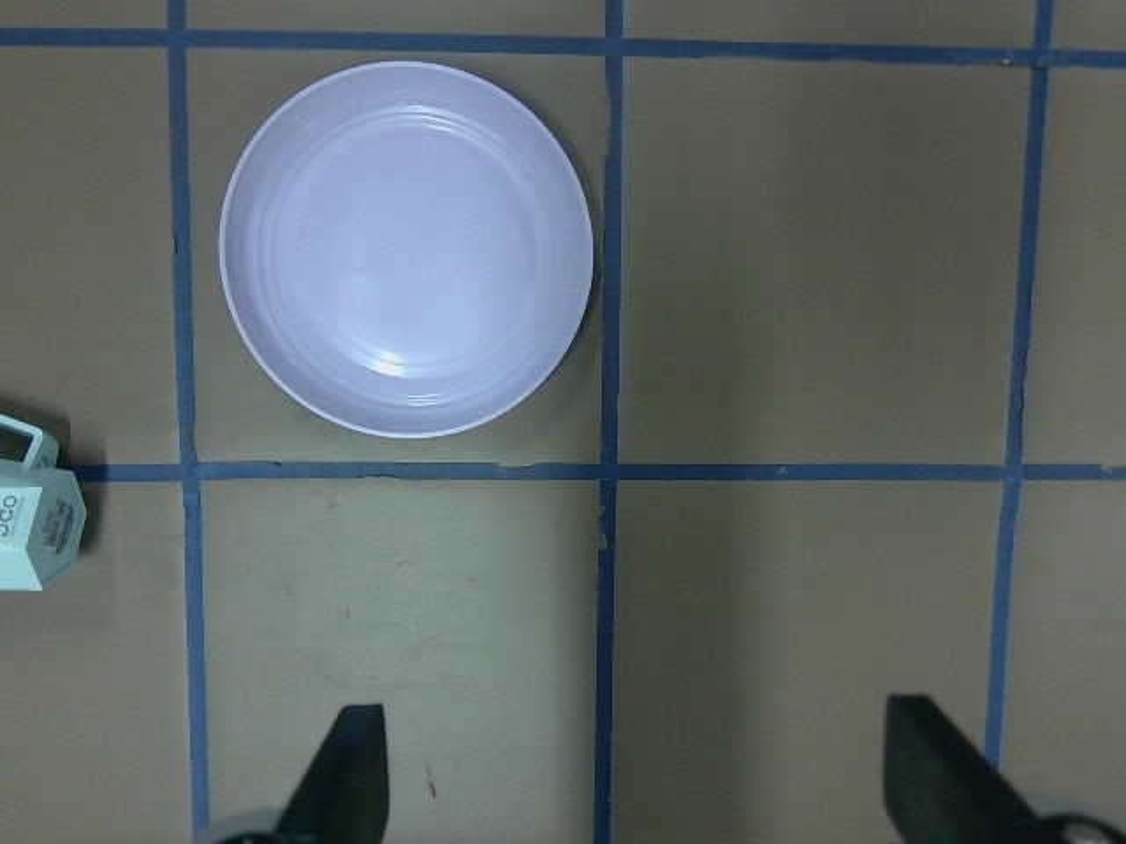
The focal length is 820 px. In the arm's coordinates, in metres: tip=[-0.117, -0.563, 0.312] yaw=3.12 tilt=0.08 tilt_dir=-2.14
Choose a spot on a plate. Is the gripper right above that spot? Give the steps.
Plate: at (409, 245)
Where the gripper would land: (571, 498)
Gap right in the image ≈ -0.088 m
Gap up in the image ≈ 0.147 m
Image right, in the arm's axes = (cos(yaw), sin(yaw)) = (cos(3.12), sin(3.12)) = (-1.000, 0.022)
Image up, in the arm's axes = (-sin(yaw), cos(yaw)) = (-0.022, -1.000)
Move = gap right × image right + gap up × image up = -0.088 × (-1.000, 0.022) + 0.147 × (-0.022, -1.000) = (0.085, -0.149) m
Target = tip + move = (-0.117, -0.563) + (0.085, -0.149) = (-0.032, -0.712) m
Length of the move = √(0.085² + (-0.149)²) = 0.172 m
Lined up (within 0.02 m)? 0.172 ≥ 0.02, so no
